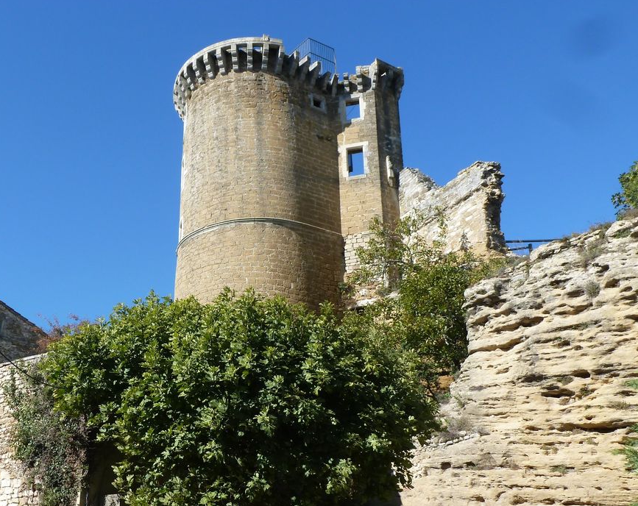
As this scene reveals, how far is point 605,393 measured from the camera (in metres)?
11.2

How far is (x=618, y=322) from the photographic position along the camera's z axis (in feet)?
37.3

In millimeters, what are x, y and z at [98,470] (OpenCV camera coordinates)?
(-4277, 4213, 13748)

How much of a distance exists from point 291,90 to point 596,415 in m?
16.0

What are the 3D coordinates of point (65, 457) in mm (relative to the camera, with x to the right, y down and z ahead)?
(-4838, 3891, 13522)

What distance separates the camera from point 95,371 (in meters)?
12.5

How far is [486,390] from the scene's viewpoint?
41.5 ft

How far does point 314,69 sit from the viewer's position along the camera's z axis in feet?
80.2

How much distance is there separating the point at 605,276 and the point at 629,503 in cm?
355

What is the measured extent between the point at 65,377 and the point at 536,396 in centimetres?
817

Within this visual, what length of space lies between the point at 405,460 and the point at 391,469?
1.10 feet

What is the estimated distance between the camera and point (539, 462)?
11.5 meters

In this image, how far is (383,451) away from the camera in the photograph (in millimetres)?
11207

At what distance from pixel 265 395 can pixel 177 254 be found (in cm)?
1293

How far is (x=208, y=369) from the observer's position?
36.6 feet

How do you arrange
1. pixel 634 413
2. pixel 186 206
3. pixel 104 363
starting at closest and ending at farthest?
pixel 634 413, pixel 104 363, pixel 186 206

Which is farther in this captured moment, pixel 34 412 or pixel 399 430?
pixel 34 412

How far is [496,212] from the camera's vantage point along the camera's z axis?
19842mm

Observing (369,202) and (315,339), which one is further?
(369,202)

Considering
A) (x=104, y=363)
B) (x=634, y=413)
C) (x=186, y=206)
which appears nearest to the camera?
(x=634, y=413)

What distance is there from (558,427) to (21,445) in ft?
32.9

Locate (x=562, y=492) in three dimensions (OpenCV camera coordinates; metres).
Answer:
(3.81, 3.75, 11.10)
